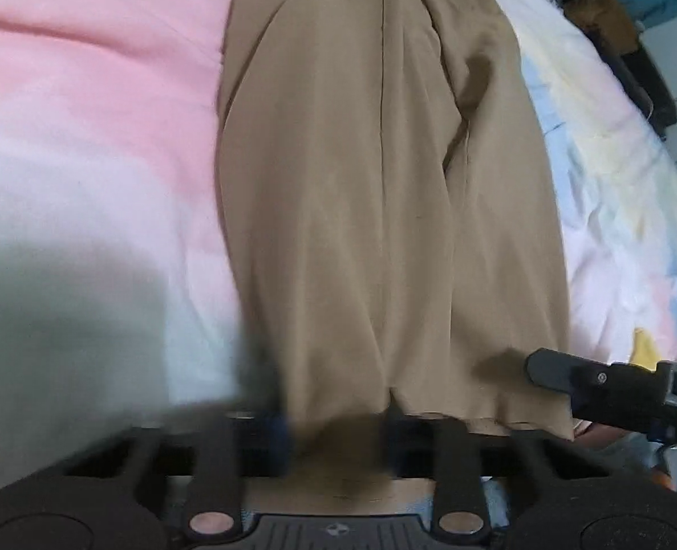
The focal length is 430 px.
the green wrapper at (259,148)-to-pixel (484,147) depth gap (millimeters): can't see any green wrapper
viewer distance to pixel (108,198) (millimeters): 111
bed pixel: (48,101)
